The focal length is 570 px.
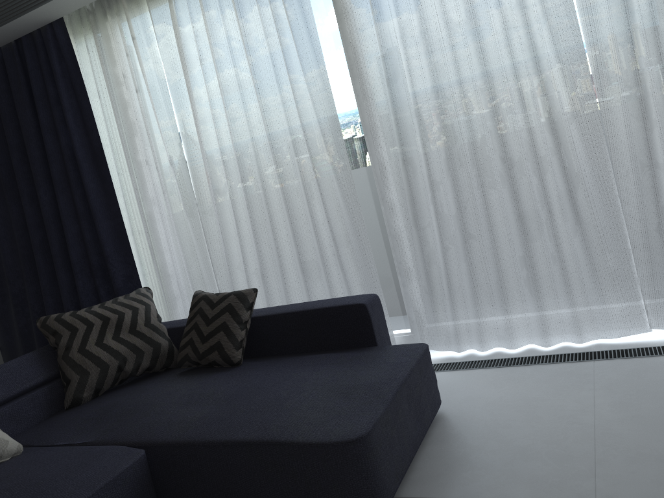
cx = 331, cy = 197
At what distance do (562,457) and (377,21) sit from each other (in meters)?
2.13

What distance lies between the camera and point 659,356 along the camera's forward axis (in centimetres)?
248

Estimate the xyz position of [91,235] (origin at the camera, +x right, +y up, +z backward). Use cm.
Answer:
(-170, -26, -405)

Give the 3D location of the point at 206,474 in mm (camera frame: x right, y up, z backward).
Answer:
(-437, -964, -1997)

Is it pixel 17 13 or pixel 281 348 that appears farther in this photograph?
pixel 17 13

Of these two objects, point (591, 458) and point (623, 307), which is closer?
point (591, 458)

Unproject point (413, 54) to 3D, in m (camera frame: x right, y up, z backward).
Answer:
(0.42, 0.75, -2.98)

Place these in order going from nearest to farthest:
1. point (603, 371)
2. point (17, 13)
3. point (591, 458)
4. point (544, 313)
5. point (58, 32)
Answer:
point (591, 458) < point (603, 371) < point (544, 313) < point (17, 13) < point (58, 32)

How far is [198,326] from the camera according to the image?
283 cm

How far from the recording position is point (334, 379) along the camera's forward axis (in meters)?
2.24

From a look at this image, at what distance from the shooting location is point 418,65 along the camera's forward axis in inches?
118

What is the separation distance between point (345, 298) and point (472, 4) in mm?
1546

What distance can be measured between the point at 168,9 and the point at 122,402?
2.37 metres

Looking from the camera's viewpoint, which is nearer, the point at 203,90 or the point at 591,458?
the point at 591,458

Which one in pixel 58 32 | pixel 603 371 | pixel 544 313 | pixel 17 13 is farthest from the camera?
pixel 58 32

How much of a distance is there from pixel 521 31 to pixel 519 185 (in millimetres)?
742

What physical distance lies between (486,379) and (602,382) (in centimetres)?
51

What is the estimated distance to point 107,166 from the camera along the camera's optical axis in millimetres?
3900

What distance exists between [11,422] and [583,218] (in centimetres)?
276

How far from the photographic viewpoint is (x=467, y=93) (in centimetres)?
287

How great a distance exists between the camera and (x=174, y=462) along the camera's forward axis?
2051 millimetres

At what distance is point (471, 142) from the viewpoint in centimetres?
289

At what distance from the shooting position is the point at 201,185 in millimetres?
3684
